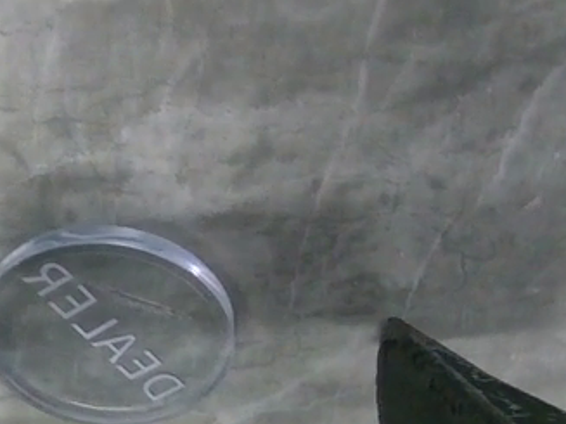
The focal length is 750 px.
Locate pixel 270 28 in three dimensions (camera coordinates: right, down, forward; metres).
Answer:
(-0.002, -0.028, 0.116)

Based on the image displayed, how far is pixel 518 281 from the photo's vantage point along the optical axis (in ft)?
0.486

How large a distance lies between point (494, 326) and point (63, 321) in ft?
0.283

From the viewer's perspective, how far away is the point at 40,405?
157 millimetres

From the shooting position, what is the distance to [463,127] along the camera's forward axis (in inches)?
5.06

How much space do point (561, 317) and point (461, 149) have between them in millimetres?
47

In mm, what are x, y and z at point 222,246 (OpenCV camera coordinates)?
(-11, 6, 138)

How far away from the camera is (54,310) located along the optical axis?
14.2 centimetres

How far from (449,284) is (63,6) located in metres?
0.087

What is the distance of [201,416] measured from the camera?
0.539 feet

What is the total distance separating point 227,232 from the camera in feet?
0.449

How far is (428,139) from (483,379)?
0.042m

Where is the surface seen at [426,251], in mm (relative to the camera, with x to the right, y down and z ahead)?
(26, 8, 143)

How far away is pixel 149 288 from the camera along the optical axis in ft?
0.463

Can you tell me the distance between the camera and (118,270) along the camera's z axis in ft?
0.453

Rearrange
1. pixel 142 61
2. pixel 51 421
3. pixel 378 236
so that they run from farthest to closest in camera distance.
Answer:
pixel 51 421, pixel 378 236, pixel 142 61

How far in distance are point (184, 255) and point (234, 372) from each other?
0.033 metres

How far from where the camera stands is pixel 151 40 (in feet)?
0.378

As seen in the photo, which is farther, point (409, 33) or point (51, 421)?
point (51, 421)

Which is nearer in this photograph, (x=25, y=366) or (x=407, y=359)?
(x=407, y=359)

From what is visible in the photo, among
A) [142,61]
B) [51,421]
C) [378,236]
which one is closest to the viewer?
[142,61]

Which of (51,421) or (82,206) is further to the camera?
(51,421)
